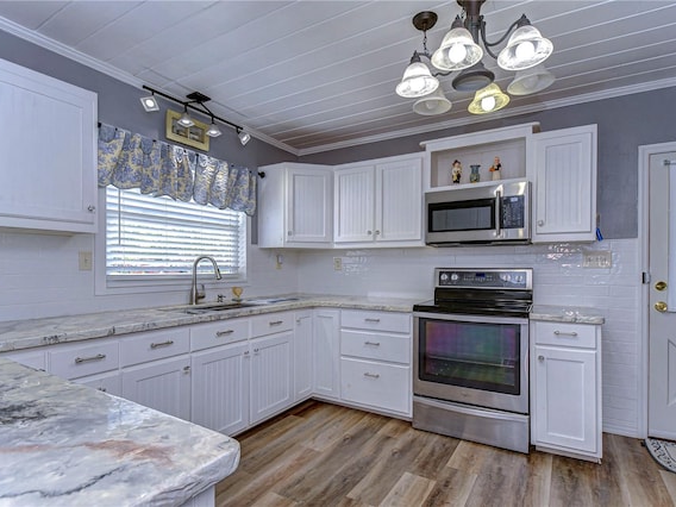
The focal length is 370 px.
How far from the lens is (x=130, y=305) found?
2.55m

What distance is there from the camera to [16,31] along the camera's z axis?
204 cm

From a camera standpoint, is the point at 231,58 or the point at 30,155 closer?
the point at 30,155

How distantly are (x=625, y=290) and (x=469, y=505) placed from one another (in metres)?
1.89

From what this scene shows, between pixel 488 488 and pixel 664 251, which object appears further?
pixel 664 251

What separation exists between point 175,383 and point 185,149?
175 centimetres

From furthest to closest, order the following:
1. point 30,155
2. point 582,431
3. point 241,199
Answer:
point 241,199
point 582,431
point 30,155

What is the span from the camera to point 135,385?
6.43 feet

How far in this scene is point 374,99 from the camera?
9.48 ft

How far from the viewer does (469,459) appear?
229 cm

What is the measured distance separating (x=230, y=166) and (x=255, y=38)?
4.33 ft

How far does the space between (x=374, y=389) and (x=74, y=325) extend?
2060 millimetres

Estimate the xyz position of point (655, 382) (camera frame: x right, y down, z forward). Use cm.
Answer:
(221, 90, 256)

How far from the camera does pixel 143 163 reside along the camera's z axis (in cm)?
259

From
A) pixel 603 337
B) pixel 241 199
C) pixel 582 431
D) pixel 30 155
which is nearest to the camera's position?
pixel 30 155

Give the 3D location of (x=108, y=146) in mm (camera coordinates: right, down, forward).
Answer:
(-1439, -670, 2353)

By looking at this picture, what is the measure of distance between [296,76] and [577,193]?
2091 mm

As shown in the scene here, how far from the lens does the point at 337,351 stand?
312 centimetres

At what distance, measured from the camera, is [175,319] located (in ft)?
7.03

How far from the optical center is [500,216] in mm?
2707

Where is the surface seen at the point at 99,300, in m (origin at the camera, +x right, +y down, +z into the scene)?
(-1.52, 0.30, 2.38)

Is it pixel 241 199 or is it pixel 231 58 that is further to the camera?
pixel 241 199

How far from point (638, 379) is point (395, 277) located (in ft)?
6.38
